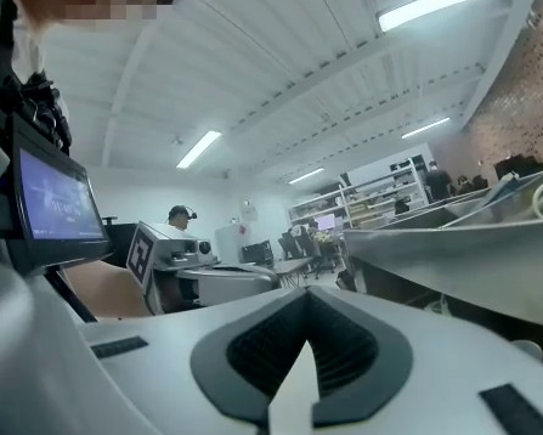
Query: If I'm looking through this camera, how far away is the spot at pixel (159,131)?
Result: 238 centimetres.
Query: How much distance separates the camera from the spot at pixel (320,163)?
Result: 408 centimetres.
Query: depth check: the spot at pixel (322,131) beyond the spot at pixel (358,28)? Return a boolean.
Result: True
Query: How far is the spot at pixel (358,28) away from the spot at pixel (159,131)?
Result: 283 centimetres.
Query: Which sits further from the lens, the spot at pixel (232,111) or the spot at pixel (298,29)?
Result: The spot at pixel (232,111).
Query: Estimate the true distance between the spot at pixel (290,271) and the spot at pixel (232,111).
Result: 220 centimetres.
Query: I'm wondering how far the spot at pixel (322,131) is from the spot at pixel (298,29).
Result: 202 centimetres.
